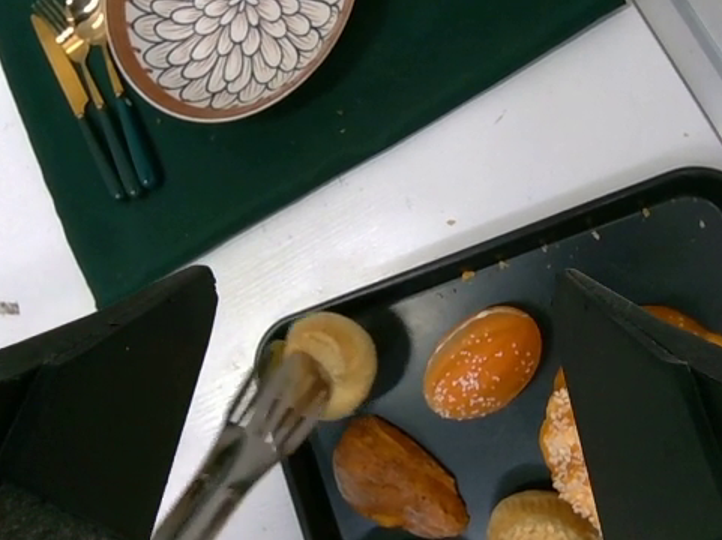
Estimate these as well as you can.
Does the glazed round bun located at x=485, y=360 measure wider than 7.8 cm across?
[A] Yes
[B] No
B
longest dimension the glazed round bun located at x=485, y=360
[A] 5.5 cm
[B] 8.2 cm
B
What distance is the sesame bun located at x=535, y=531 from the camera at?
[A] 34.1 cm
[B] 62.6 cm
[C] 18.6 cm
A
